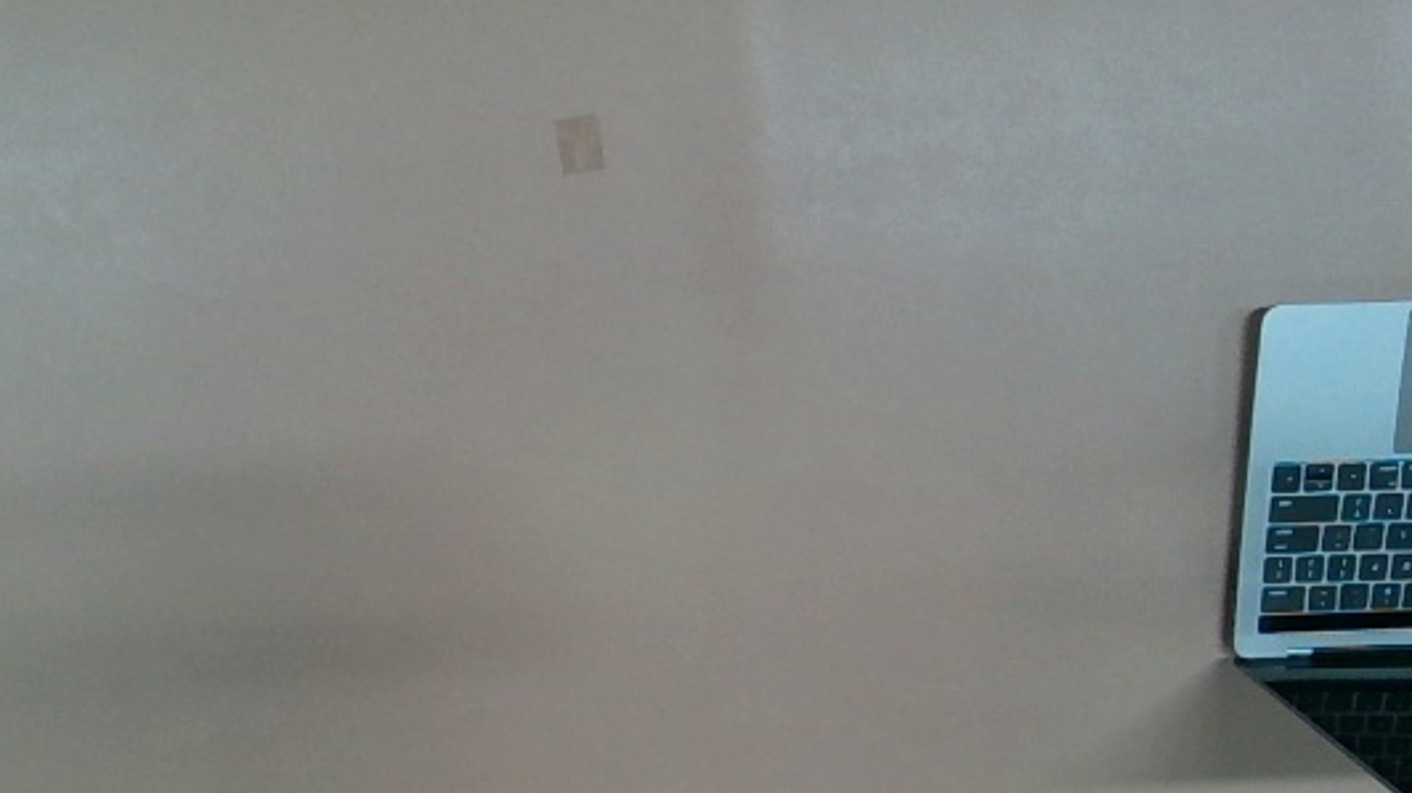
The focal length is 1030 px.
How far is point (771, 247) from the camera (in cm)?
57.4
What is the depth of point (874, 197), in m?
0.568
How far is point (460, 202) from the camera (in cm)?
57.0
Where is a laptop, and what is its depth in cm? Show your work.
Pixel: (1346, 590)
Opposite edges: (1346, 303), (1346, 749)
Apparent size = 749 - 303 = 446 px
True size ~ 24.6 cm
Distance from the camera = focal length * true size / apparent size = 1030 * 24.6 / 446 = 56.8 cm
